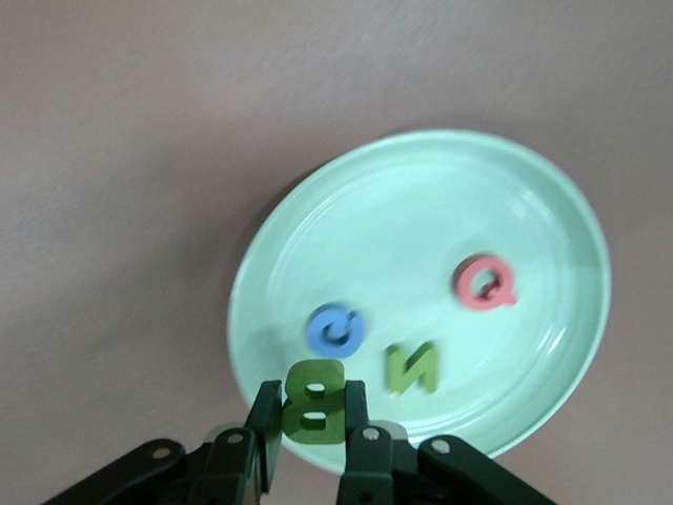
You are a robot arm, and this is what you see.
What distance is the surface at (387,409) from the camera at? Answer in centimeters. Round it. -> roughly 25 cm
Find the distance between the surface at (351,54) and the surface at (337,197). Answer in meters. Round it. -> roughly 0.07 m
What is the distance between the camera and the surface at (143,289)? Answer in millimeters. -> roughly 216 mm
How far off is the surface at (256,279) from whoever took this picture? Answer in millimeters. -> roughly 200 mm
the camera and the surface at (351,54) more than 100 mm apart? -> yep
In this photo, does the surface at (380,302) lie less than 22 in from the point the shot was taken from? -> yep
